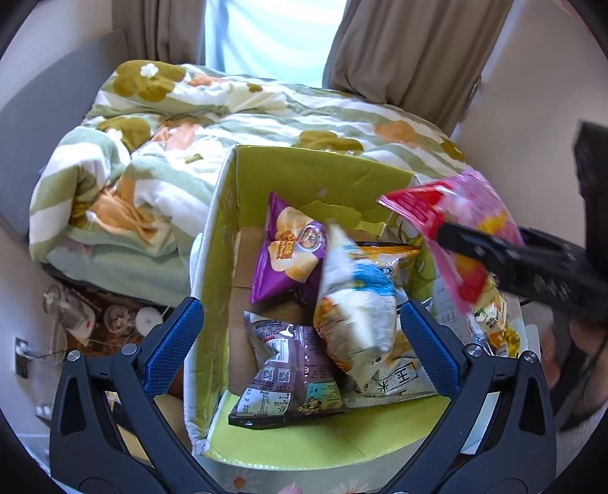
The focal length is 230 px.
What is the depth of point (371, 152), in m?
0.731
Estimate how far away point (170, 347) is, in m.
0.073
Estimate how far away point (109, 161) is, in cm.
41.8
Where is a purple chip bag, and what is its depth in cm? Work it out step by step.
Position in the image: (294, 246)
Edge pixels: (261, 247), (320, 259)
Apparent size = √((320 - 261)² + (259 - 247)²) = 60 px
Actual size ≈ 6.5 cm
Distance = focal length × actual size / apparent size = 230 × 6.5 / 60 = 24.9 cm
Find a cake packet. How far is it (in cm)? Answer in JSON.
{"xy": [294, 386], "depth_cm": 16.7}
